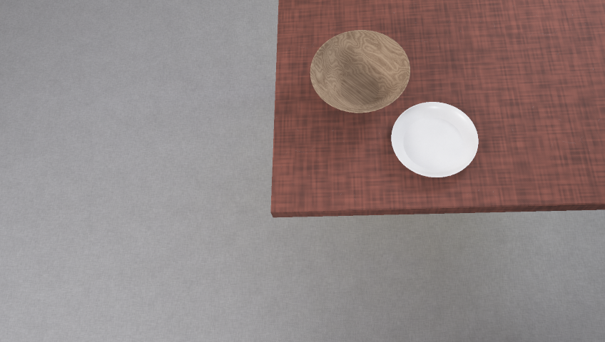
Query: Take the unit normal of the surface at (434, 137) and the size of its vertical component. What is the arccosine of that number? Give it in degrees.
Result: 0 degrees
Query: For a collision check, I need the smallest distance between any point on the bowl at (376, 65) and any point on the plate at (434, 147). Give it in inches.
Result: 1.3 inches
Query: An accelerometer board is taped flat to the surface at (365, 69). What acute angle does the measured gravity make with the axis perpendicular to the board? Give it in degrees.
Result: 45 degrees
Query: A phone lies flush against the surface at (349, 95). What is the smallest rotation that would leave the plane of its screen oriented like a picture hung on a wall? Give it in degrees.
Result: 90 degrees
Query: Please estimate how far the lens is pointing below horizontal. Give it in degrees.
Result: 65 degrees
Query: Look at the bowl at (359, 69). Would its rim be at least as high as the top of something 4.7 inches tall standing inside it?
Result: no
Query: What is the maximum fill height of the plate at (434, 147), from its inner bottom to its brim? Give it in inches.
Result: 0.6 inches
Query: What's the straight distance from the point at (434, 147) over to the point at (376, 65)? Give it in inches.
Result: 7.2 inches
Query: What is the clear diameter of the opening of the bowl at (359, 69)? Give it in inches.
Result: 6.5 inches
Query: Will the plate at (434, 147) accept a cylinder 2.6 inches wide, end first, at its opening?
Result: yes
